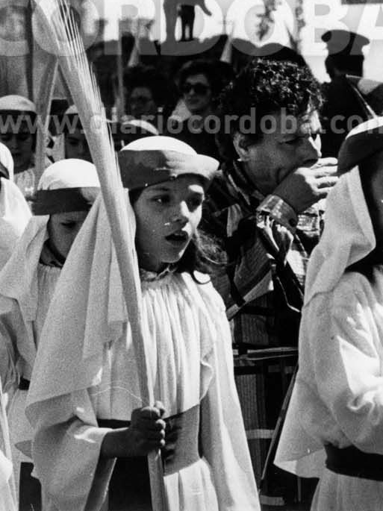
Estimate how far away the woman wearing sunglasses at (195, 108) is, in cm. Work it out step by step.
Endpoints: (206, 60), (200, 153)
True size ~ 34.8 cm
Size in pixels = sqrt((206 - 200)**2 + (153 - 60)**2) = 93 px
Focal length ~ 1850 px
Distance = focal length * true size / size in pixels = 1850 * 34.8 / 93 = 692.3 cm
